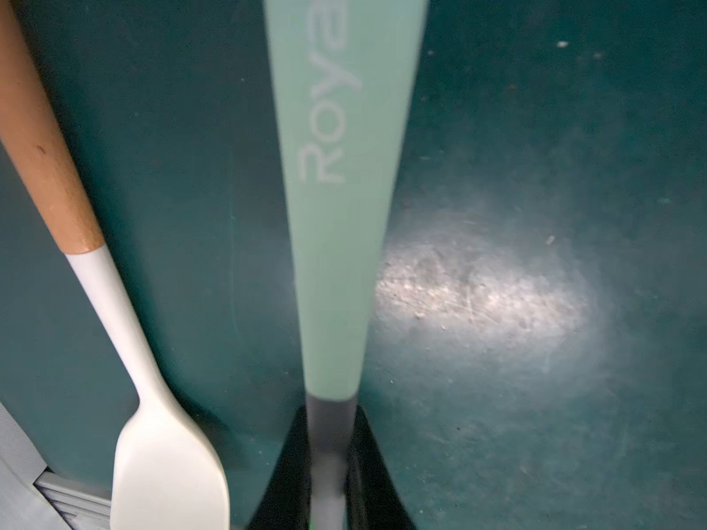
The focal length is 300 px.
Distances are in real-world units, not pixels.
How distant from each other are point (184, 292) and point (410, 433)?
14.7 centimetres

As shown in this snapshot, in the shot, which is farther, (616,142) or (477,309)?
(477,309)

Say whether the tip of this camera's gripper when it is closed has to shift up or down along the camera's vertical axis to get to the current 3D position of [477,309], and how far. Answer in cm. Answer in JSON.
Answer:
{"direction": "up", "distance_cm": 3.0}

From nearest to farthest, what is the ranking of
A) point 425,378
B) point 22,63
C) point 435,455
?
1. point 22,63
2. point 425,378
3. point 435,455

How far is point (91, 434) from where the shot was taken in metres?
0.24

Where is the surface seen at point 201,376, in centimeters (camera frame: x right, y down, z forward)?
(-9.4, 6.4, 17.8)

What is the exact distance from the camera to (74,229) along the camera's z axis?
0.12 meters

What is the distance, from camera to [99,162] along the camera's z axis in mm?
115

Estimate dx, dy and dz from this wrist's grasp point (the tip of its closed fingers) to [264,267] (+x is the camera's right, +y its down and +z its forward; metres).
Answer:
(-0.032, -0.047, 0.036)

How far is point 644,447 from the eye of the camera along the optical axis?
161 millimetres

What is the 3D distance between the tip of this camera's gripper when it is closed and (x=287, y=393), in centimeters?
8.8

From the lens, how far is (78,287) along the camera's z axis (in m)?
0.15

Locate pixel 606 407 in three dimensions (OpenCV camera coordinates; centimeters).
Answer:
(11.6, 6.2, 15.1)

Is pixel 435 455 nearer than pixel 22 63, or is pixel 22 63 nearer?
pixel 22 63

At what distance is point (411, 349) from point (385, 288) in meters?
0.04

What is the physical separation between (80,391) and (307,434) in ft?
0.77

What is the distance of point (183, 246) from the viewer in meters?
0.13

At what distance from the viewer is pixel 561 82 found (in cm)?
8.9

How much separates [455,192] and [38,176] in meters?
0.16

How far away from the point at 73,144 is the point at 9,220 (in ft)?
0.22

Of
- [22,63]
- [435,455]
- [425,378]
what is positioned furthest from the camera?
[435,455]

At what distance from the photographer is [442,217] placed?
4.43 inches

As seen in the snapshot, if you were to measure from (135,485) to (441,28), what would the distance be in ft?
1.02

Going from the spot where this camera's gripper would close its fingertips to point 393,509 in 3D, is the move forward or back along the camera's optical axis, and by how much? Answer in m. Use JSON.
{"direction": "back", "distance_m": 0.036}

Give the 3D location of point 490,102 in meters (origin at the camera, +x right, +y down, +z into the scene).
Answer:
(0.041, -0.047, 0.093)

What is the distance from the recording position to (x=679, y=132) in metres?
0.09

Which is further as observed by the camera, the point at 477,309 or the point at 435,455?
the point at 435,455
